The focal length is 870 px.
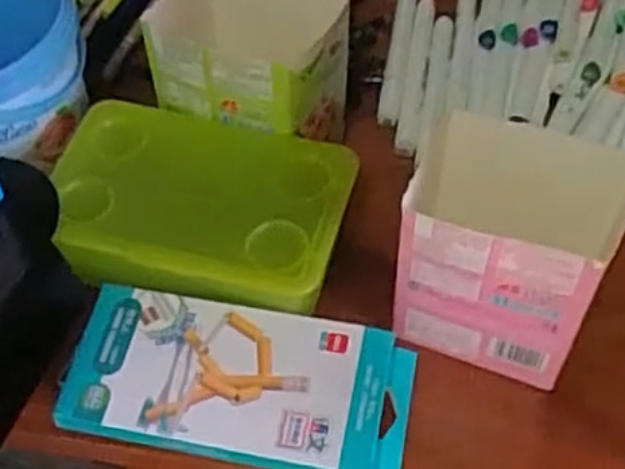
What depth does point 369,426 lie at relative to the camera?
17.36 inches

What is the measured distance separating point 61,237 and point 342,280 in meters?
0.183

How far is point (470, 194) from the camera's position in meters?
0.441

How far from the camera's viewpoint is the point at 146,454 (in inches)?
19.21

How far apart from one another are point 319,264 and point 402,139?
17.7 cm

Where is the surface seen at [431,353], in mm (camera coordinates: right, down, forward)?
(70, 70, 508)

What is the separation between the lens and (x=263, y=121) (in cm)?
50.8

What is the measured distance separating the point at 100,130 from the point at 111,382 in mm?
162

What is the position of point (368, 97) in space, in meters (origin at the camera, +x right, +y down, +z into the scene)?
(0.041, -0.100, 0.634)

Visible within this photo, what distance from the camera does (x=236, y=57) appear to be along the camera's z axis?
482mm

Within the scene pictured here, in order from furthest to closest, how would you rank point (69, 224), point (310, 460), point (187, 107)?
point (187, 107) → point (69, 224) → point (310, 460)

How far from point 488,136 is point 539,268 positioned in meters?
0.075

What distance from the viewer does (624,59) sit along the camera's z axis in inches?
24.12

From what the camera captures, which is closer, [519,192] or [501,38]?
[519,192]

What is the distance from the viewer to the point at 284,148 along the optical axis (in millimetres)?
503

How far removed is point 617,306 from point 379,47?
26.4 cm

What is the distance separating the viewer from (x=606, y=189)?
1.383 feet

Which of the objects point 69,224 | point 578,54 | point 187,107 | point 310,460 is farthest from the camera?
point 578,54

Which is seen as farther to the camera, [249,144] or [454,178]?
[249,144]

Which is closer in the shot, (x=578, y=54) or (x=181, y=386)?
(x=181, y=386)

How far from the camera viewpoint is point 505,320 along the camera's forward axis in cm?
45.1

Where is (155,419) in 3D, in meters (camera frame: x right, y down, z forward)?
(-0.080, 0.095, 0.440)

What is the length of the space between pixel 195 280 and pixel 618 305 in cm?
25.6
